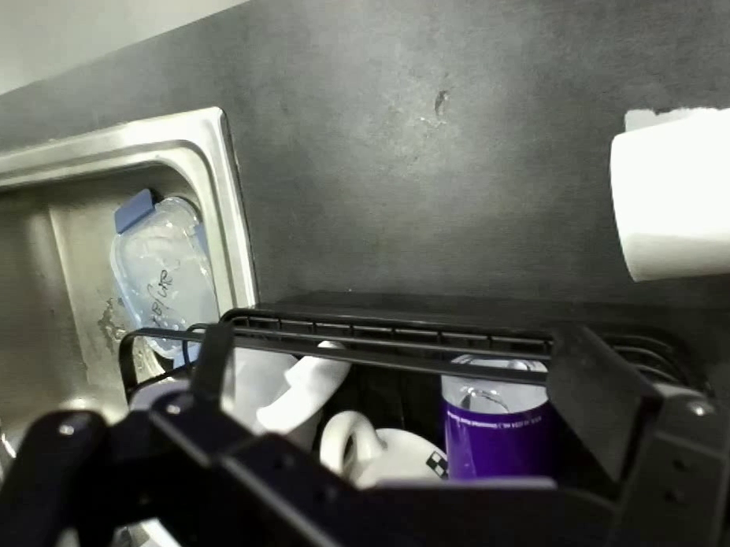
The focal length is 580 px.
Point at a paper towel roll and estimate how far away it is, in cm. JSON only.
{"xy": [702, 166], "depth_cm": 22.2}
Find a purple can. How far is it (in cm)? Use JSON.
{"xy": [498, 412], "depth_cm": 25.5}
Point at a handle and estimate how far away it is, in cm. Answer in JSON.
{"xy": [348, 427], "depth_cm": 31.8}
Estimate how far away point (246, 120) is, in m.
0.42
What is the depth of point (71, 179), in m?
0.59
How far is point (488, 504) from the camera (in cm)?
9.1
